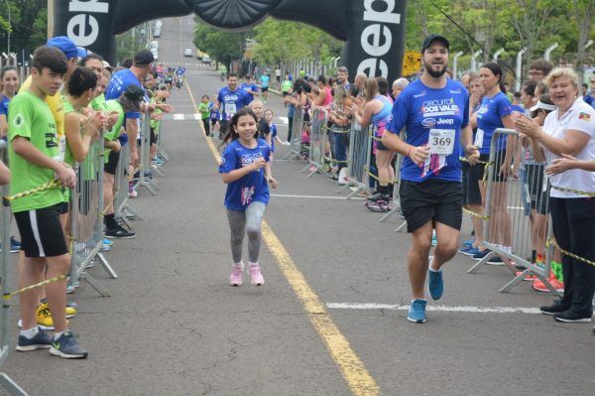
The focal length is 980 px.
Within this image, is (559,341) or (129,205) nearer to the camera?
(559,341)

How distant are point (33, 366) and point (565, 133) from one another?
4.19 meters

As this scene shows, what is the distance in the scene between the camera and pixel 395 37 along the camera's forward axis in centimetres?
2048

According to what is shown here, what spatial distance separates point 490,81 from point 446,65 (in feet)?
9.70

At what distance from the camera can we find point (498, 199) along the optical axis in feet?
31.9

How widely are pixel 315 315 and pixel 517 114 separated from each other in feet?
7.03

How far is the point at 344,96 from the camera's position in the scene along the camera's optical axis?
17781 millimetres

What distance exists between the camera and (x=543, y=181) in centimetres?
852

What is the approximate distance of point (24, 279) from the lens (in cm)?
607

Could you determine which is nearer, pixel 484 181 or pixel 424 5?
pixel 484 181

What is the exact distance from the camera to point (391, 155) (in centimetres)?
1177

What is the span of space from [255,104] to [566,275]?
5.55 m

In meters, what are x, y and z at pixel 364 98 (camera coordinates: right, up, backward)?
(1.07, 1.58, -15.67)

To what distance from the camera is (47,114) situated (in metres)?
5.99

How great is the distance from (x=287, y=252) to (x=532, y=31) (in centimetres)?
2809

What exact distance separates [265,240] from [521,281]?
3128mm

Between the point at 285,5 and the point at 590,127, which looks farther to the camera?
the point at 285,5

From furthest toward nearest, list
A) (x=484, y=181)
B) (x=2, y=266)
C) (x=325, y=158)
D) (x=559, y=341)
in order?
1. (x=325, y=158)
2. (x=484, y=181)
3. (x=559, y=341)
4. (x=2, y=266)

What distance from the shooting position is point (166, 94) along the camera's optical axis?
1742 centimetres

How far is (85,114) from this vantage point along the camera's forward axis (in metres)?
8.26

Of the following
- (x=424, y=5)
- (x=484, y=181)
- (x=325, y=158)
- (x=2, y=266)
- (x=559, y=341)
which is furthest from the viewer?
(x=424, y=5)

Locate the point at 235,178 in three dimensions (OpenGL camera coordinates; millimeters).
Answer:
(-518, 166, -8211)

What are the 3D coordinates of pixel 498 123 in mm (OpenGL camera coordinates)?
(2079, 770, -10164)
